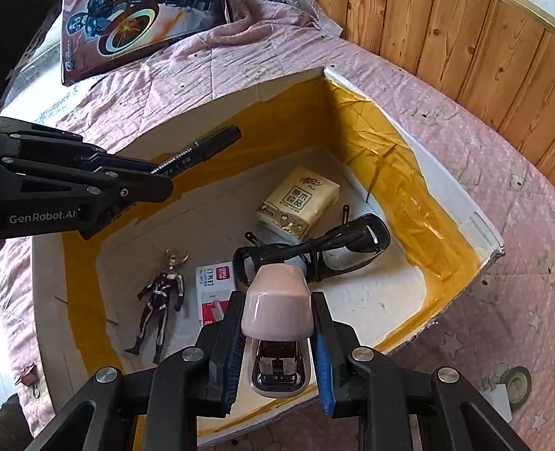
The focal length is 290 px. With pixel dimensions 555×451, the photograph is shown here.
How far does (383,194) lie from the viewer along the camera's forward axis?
0.881 ft

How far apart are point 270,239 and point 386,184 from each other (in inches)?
4.97

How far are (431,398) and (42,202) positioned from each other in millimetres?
150

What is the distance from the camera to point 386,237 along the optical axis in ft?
0.844

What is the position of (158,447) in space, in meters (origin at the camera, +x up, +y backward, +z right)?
(-0.046, -0.043, -0.025)

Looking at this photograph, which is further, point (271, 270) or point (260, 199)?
point (260, 199)

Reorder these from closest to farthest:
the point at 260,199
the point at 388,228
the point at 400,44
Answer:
the point at 388,228, the point at 260,199, the point at 400,44

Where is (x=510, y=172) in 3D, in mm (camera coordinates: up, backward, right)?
(78, -315, 344)

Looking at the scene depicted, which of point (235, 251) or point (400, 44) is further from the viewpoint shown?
point (400, 44)

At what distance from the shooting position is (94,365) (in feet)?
0.566

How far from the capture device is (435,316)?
129 mm

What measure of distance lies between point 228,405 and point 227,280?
19.3 cm

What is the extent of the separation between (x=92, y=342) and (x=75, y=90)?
23.20 inches

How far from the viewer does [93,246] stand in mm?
268

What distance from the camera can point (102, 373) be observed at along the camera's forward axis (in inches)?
2.51

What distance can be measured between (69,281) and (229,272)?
0.492 feet

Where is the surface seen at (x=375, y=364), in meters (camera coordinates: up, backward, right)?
(-0.041, -0.074, 0.029)

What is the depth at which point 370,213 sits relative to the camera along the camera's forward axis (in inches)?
11.54

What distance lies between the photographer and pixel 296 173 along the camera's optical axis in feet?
0.989

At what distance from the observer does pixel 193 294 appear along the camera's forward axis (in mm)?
267

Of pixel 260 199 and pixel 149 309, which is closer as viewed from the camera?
pixel 149 309

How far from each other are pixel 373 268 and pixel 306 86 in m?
0.188

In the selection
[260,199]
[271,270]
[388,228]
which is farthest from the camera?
[260,199]
